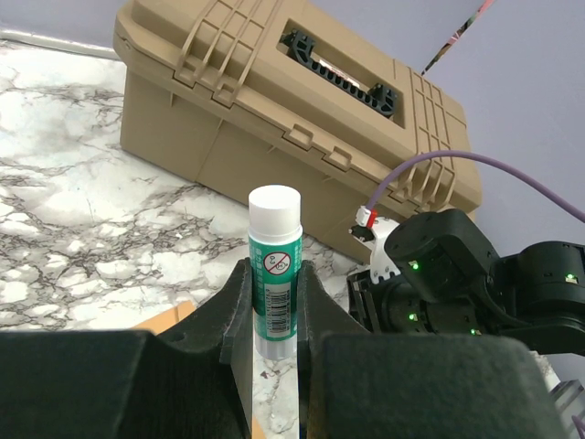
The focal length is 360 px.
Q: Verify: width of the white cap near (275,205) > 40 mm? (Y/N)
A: N
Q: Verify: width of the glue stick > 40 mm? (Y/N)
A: N
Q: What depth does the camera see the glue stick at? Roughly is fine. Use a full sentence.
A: The camera sees the glue stick at a depth of 119 mm.
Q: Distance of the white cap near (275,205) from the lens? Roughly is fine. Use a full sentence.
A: The white cap near (275,205) has a depth from the camera of 116 mm.
